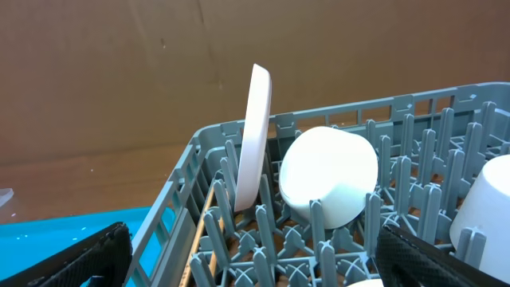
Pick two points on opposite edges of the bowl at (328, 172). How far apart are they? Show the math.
Physical span ≈ 10.8 cm
Opposite edges: (306, 218), (349, 132)
Apparent span = sqrt((349 - 306)^2 + (218 - 132)^2) = 96 px
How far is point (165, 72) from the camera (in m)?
0.594
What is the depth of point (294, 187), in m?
0.286
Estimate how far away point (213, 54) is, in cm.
56.7
